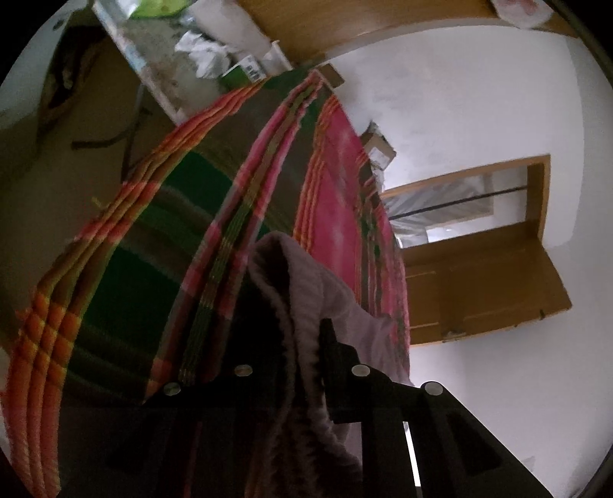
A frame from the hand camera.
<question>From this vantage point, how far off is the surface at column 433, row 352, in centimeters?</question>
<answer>148 centimeters.</answer>
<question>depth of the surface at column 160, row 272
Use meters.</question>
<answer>0.09 meters.</answer>
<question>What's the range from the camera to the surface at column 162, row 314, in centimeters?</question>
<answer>9 centimeters.</answer>
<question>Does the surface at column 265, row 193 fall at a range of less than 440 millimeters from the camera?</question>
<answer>Yes.</answer>
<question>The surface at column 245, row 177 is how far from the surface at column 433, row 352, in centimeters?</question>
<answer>181 centimeters.</answer>
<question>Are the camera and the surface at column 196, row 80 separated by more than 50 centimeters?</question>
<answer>No.</answer>
